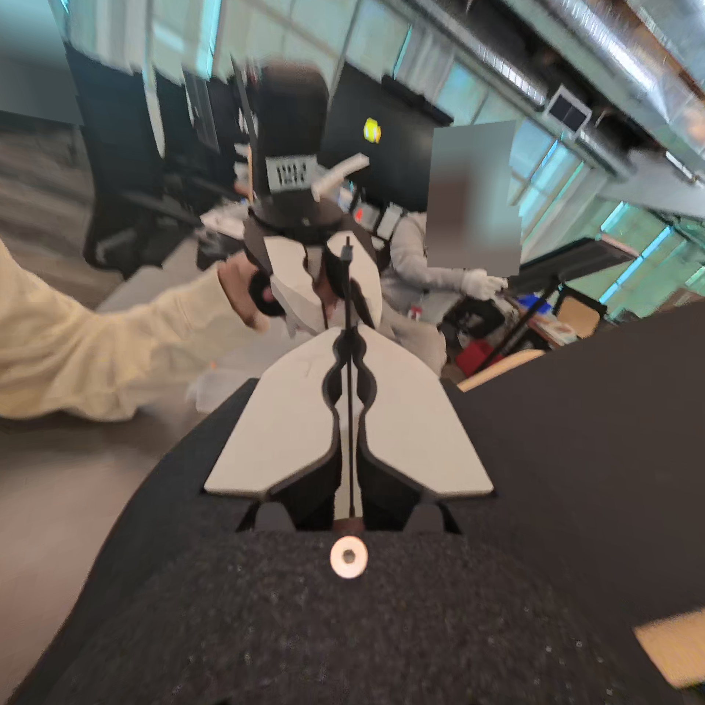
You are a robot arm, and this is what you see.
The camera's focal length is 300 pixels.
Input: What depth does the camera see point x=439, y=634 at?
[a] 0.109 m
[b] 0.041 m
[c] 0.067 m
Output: [b]
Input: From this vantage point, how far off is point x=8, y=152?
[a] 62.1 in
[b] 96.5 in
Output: [b]
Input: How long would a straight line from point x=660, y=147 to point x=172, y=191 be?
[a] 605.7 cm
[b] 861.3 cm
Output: [a]
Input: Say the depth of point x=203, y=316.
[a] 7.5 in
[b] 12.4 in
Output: [b]
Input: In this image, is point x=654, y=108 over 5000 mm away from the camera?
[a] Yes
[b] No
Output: [b]
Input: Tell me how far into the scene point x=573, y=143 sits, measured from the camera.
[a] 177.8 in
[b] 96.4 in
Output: [a]
